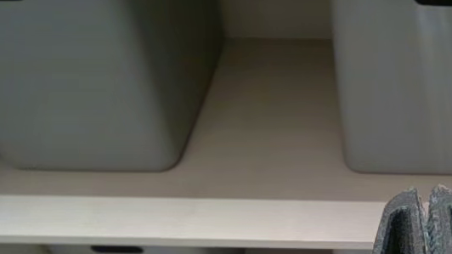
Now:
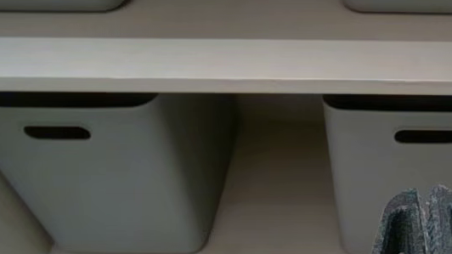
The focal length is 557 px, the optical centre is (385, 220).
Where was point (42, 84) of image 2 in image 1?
[120, 239]
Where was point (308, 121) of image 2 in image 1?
hidden
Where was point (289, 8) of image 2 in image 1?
[304, 167]
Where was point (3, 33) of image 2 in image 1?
[87, 192]
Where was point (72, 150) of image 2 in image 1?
out of view
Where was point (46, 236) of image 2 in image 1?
out of view
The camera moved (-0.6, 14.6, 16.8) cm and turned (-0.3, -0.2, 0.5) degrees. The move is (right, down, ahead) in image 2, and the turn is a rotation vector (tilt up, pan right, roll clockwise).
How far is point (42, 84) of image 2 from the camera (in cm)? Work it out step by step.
Match in image 1: (120, 239)
Lens distortion: too large to triangulate
Depth ≈ 49.8 cm
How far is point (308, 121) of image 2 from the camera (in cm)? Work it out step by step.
Match in image 1: hidden, so can't triangulate
Depth ≈ 107.0 cm
